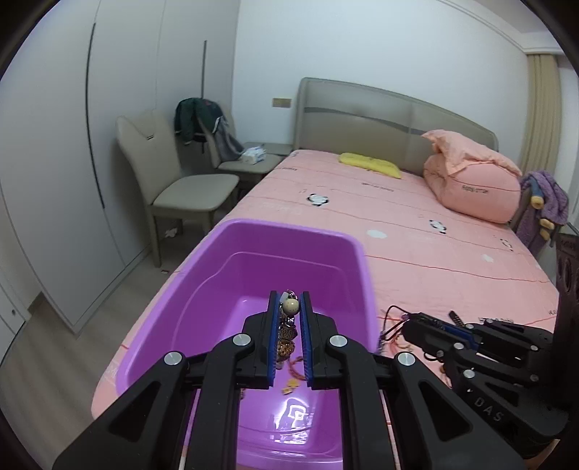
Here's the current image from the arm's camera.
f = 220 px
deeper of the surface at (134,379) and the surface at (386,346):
The surface at (386,346).
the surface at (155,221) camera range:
101.2 cm.
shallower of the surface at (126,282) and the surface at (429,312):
The surface at (429,312).
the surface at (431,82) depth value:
124.5 cm.
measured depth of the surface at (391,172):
143.2 cm.
